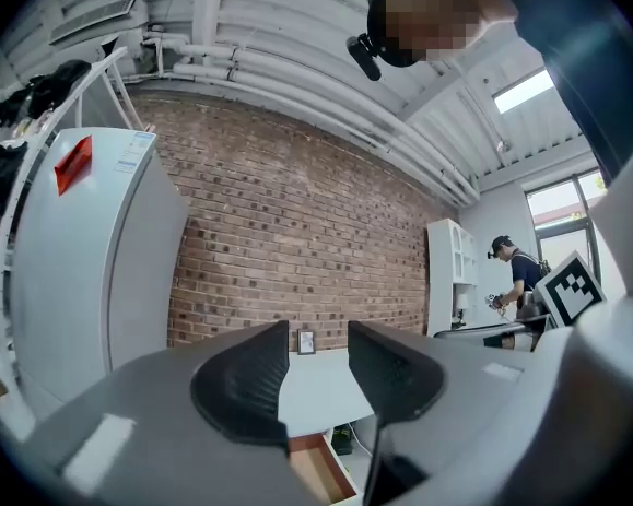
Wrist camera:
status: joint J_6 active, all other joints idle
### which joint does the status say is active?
the active joint is J_6.

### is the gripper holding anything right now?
no, its jaws are open with nothing between them.

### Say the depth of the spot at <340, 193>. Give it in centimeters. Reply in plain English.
From where the picture was taken, the spot at <340, 193> is about 122.0 cm away.

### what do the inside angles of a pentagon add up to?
they add up to 540 degrees.

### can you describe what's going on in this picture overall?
it's a wide fisheye view of a bright indoor space with a brick wall, white pipes along the ceiling and a big window on the right. a pale fridge-like cabinet stands on the left, and an open drawer shows below the dark gripper jaws. one person leans in at the top with their face blurred, and another in a cap stands near the window.

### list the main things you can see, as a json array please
["brick wall", "white ceiling pipes", "pale fridge-like cabinet", "red item on the cabinet", "white shelf unit", "small framed item", "open drawer", "black-and-white checkered marker", "window", "ceiling light", "two people", "black gripper jaws"]

